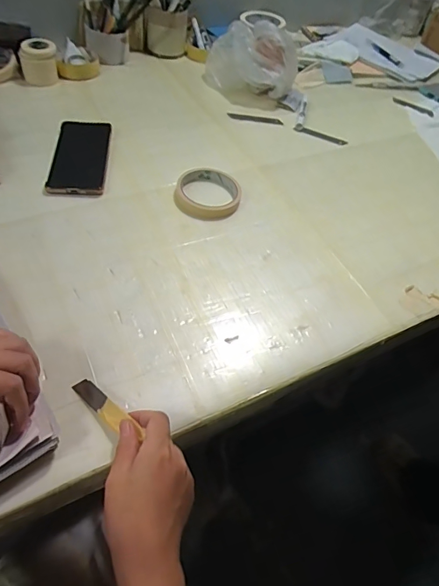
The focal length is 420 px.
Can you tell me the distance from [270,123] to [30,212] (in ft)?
1.527

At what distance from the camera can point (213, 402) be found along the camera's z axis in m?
0.422

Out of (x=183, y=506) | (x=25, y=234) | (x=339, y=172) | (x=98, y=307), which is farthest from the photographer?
(x=339, y=172)

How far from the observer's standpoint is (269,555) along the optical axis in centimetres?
108.9

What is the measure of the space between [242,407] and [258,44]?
0.694 meters

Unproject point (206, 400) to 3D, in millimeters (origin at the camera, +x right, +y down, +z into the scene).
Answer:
(-13, 108, 422)

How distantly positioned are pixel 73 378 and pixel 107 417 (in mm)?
63

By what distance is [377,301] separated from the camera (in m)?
0.529

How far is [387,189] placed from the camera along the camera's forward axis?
27.27 inches

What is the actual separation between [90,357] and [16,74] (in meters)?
0.652

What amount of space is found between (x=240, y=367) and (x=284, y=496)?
2.706 ft

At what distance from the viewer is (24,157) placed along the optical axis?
2.099 ft

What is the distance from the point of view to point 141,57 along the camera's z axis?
3.337 ft

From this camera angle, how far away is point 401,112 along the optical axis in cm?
85.3

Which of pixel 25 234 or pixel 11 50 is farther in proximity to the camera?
pixel 11 50

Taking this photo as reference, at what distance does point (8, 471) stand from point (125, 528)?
0.356ft

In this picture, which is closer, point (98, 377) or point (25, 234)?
point (98, 377)

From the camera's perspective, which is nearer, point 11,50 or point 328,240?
point 328,240

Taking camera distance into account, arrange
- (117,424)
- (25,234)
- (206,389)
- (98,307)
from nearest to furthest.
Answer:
(117,424) < (206,389) < (98,307) < (25,234)

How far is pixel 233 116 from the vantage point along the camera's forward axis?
0.804 metres

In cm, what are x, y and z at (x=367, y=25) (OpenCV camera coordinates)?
(38.4, -69.2, 109.6)

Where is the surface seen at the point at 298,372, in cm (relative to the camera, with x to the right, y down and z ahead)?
(8.5, 8.6, 45.4)

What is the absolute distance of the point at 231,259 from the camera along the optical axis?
545 millimetres
